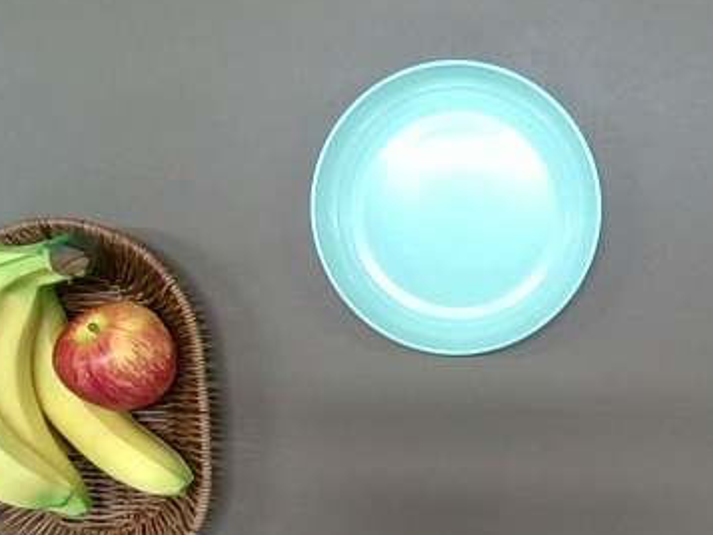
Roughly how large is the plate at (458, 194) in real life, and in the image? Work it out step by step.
Physical span ≈ 19.8 cm
Edges: (456, 60), (456, 354)
Apparent span = 354 − 60 = 294 px
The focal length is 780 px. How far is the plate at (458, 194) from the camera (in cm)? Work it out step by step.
Depth = focal length × physical span ÷ apparent span = 780 × 19.8 ÷ 294 = 52.5 cm
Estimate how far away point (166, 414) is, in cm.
57.2
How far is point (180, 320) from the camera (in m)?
0.543
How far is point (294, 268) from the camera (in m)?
0.562
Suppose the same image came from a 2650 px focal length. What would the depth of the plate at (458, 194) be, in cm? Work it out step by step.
Depth = focal length × physical span ÷ apparent span = 2650 × 19.8 ÷ 294 = 178.5 cm
